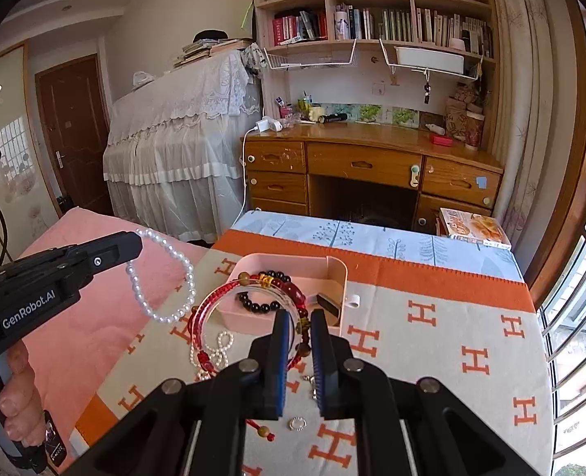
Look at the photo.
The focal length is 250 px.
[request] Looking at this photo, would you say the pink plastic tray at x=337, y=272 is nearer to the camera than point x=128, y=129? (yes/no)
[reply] yes
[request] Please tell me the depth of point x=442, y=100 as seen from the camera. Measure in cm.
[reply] 103.7 centimeters
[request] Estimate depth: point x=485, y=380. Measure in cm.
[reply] 21.7 centimeters
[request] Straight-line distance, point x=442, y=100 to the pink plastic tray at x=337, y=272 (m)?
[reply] 1.278 meters
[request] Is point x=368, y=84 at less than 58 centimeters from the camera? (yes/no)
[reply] no
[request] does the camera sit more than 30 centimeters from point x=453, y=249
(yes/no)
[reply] yes
